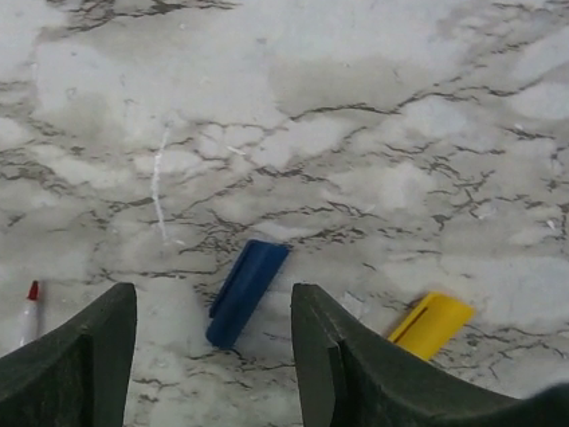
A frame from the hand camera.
The spot at 262,236 is how far from the camera? In mm, please. A rough figure will do. Reply in plain English.
=> 191 millimetres.
How far off is the spot at 43,387 from whoever took this picture? In mm, please. A rough figure will do. Reply in plain English.
=> Depth: 75 millimetres.
How far is the spot at 511,328 from where the picture was taken? In mm, please. A rough figure will do. Reply in plain English.
=> The depth is 188 millimetres.
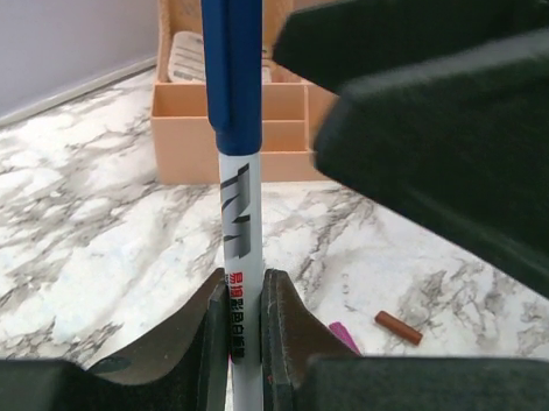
The spot at 240,125 is how far from the camera? In mm, please. A rough figure will do. Reply in plain English.
=> 102 millimetres.
How far off is the spot at 68,370 from whoever took this picture? In mm, please. A rough figure will do. Reply in plain English.
=> Depth: 35 millimetres.
How far is the spot at 455,20 from where the picture was taken? In mm, please. A rough figure will do. Reply in plain English.
=> The depth is 123 millimetres.
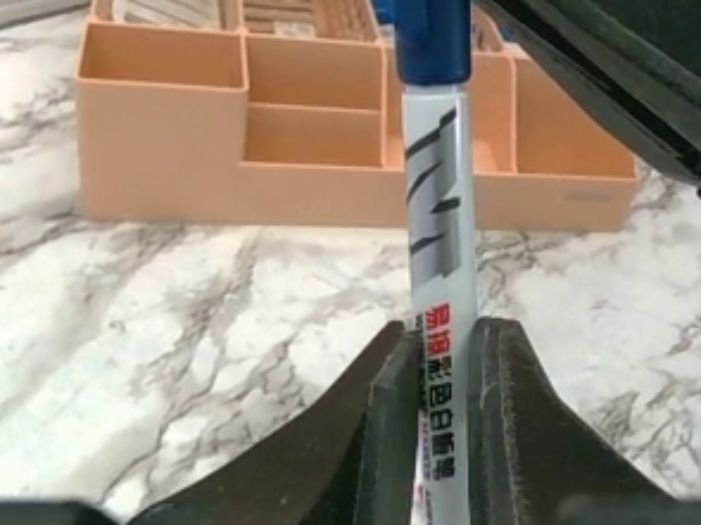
The spot at 417,464 is how far from the camera? In mm, please. A rough figure will do. Reply in plain English.
=> 142 millimetres.
How far off is the spot at 108,307 from whoever took this picture? In mm, please. A rough figure will do. Reply in plain English.
=> Depth: 483 millimetres.
How far is the spot at 471,245 from where the picture was taken? In mm, please. A rough figure will do. Reply in plain English.
=> The depth is 140 millimetres.
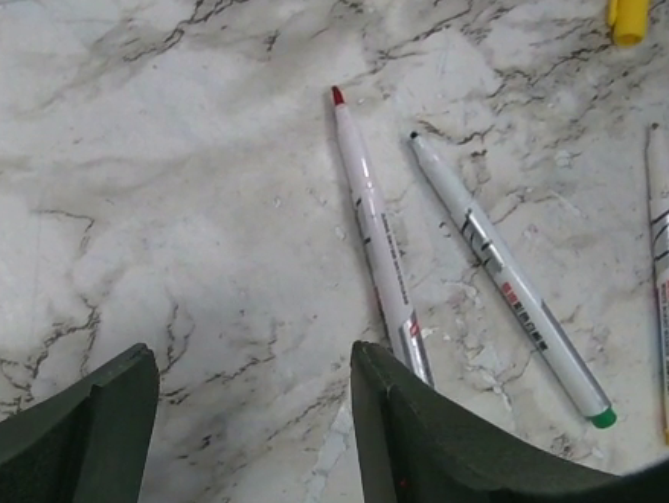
The spot at 617,232 is how far from the camera? In mm, please. A rough figure will do. Reply in plain English.
=> 248 millimetres.
How far off is the spot at 130,29 from whoever took this picture? In mm, please. A rough figure will do. Reply in plain English.
=> Depth: 182 millimetres.
How far is the spot at 372,55 from where the picture was taken? In mm, please. A rough figure will do. Reply in plain English.
=> The depth is 213 millimetres.
